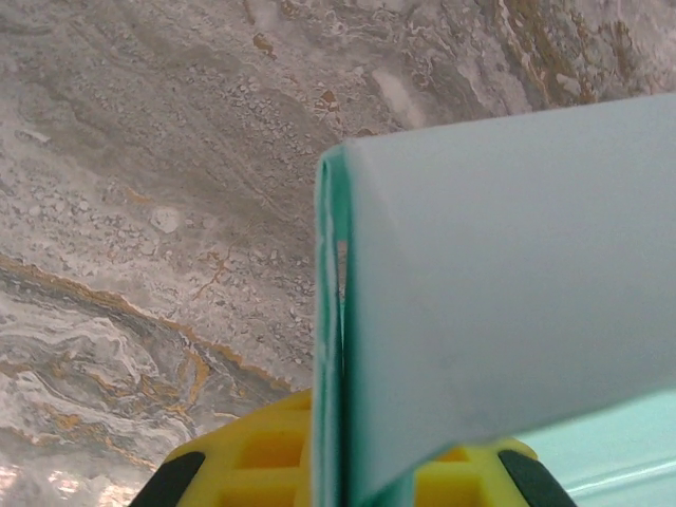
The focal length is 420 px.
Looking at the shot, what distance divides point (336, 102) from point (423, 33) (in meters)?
0.055

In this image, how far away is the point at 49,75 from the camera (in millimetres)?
152

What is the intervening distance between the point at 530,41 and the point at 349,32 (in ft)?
0.316

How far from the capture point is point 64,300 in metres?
0.154

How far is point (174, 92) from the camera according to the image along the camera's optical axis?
0.536ft

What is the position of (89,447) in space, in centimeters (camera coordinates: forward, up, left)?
(15.7, -7.4, 9.7)

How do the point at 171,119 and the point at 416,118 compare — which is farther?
the point at 416,118

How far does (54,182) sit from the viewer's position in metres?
0.153

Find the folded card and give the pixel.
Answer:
(508,264)

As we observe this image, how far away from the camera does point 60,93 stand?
15.3 cm

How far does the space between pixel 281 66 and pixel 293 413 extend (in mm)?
148

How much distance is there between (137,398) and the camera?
162mm

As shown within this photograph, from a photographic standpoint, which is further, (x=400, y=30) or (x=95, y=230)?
(x=400, y=30)

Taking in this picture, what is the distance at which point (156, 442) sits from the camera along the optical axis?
16.4 cm

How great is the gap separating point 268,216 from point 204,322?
5.1 centimetres

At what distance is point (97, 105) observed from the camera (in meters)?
0.156

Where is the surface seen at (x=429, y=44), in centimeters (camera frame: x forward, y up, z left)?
(19.3, 9.8, -4.0)

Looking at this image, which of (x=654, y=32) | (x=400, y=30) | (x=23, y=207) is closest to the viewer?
(x=23, y=207)
